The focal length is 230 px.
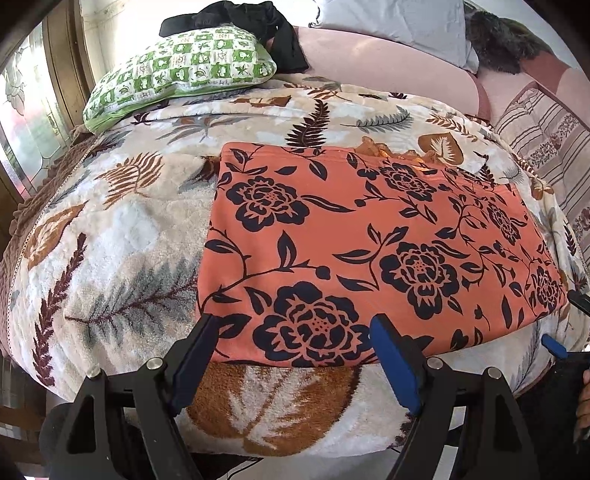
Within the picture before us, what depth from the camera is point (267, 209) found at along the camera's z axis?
7.87 inches

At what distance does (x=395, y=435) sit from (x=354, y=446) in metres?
0.04

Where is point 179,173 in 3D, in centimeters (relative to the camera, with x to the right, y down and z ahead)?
(-15.2, -9.1, 27.1)

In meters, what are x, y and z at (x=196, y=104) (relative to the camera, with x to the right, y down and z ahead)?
(-0.203, -0.289, 0.392)

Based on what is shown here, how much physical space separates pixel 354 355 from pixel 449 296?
0.310 feet

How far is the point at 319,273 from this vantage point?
16.6 centimetres

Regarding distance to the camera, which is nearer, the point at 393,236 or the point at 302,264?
the point at 302,264

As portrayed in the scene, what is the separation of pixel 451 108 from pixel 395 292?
0.72m

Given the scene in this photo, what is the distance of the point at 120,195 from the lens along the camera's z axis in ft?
0.79

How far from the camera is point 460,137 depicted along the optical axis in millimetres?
426

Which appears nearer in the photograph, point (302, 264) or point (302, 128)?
point (302, 264)

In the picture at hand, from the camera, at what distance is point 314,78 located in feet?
1.67

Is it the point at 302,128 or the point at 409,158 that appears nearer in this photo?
the point at 409,158

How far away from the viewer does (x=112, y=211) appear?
8.50 inches

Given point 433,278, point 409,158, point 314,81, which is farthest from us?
point 314,81

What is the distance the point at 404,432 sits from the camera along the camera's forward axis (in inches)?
4.75

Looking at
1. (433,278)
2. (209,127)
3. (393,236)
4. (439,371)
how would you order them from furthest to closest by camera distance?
(209,127) > (393,236) > (433,278) > (439,371)

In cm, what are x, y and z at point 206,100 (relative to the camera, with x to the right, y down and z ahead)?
(-20.6, -33.3, 44.3)

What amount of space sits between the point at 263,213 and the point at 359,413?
18.1 cm

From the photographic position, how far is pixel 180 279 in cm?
17.9

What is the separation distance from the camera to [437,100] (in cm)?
51.7

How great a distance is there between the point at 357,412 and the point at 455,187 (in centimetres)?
29.2

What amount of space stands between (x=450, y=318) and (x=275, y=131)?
1.164 feet
